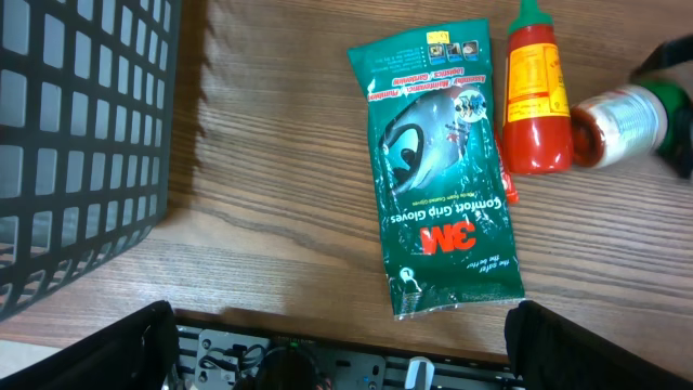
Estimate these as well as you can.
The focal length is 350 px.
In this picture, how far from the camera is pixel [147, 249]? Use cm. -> ~39.0 centimeters
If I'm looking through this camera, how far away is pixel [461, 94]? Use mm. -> ~342 millimeters
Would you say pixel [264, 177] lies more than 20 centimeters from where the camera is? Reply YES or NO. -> YES
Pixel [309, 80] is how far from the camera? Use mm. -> ~377 millimeters
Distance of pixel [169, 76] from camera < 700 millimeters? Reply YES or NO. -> YES
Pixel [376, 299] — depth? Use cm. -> ~39.1 centimeters
